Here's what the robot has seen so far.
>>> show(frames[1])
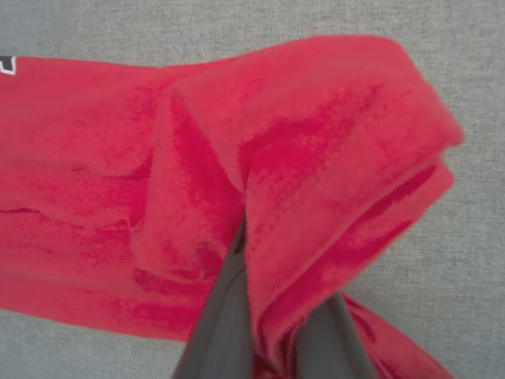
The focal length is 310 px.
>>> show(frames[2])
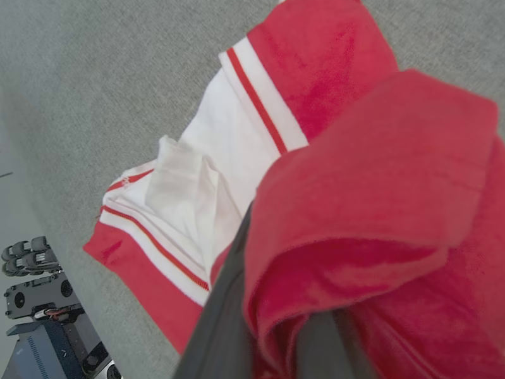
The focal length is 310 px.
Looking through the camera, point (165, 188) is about 15.6 centimetres away.
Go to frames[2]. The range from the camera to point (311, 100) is 13.5 centimetres.
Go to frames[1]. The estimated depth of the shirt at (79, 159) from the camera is 15.3 centimetres.
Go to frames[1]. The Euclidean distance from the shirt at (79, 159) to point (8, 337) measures 12.7 centimetres.
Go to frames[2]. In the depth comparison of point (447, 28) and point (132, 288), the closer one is point (447, 28).
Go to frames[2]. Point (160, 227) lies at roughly 16.3 centimetres from the camera.
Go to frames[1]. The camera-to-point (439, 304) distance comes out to 12.3 centimetres.
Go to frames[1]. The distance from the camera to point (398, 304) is 12.7 centimetres.
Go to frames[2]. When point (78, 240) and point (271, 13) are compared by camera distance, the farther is point (78, 240).
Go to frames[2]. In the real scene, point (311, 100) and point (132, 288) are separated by 13.7 centimetres, point to point.
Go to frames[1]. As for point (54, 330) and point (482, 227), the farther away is point (54, 330).
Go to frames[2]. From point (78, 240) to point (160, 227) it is 8.5 centimetres.
